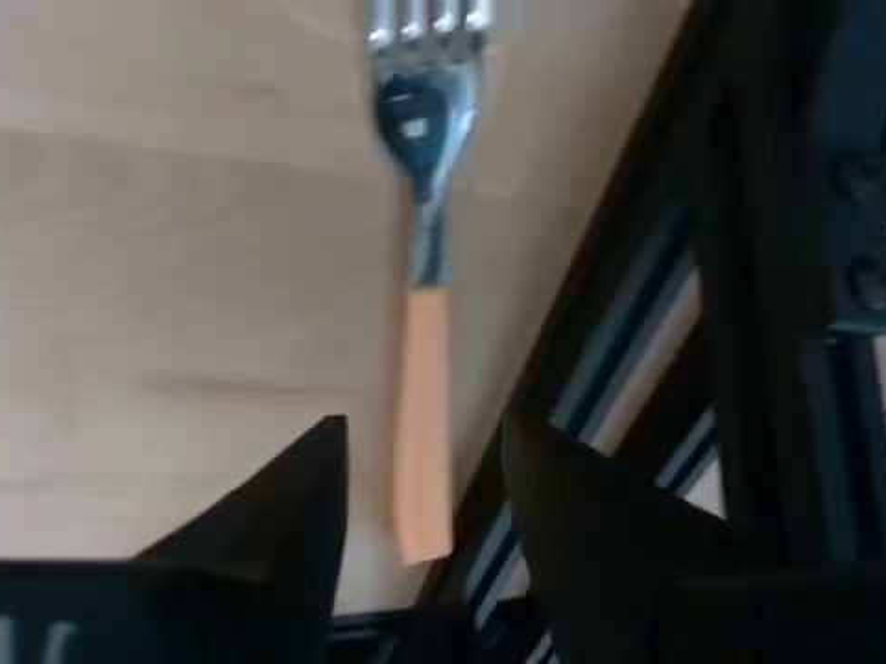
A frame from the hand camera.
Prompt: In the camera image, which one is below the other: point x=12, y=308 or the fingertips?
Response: The fingertips

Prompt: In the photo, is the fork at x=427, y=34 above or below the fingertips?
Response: Above

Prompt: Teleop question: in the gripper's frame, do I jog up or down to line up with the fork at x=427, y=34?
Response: Up

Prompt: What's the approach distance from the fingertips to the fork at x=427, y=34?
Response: Approximately 0.039 meters

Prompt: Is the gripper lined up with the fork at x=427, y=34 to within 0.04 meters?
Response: No

